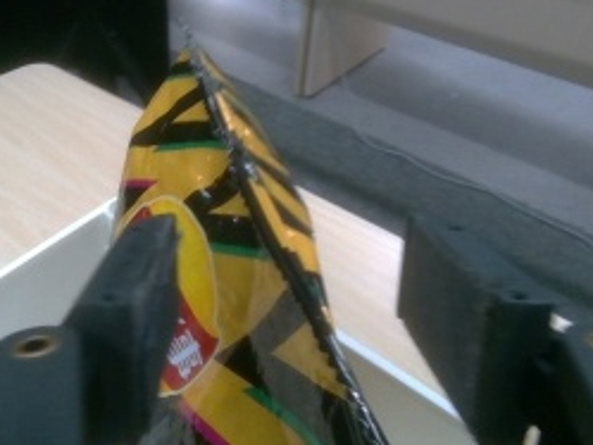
(1) What is the depth value of the spot at pixel (41, 355)? In m, please.
Solution: Depth: 0.06 metres.
(2) Give me the range from the camera to the spot at pixel (79, 272). In m, please.
Solution: Around 0.28 metres.
(3) Tell me the distance between the camera and the spot at pixel (263, 82). In m, please.
Solution: That's 1.87 metres.
(4) Say the depth of the spot at pixel (567, 182). In m, please.
Solution: It's roughly 1.64 metres from the lens.
(5) How much more distant from the viewpoint is the spot at pixel (394, 46) than the spot at pixel (270, 86)? In m, please.
Solution: The spot at pixel (394, 46) is farther by 0.34 metres.
(6) Taking depth into account, what's the distance between the spot at pixel (79, 272) and the spot at pixel (270, 86)? In m, please.
Solution: Looks like 1.65 metres.
(7) The spot at pixel (263, 96) is how far from the camera? In m, please.
Solution: Around 1.80 metres.
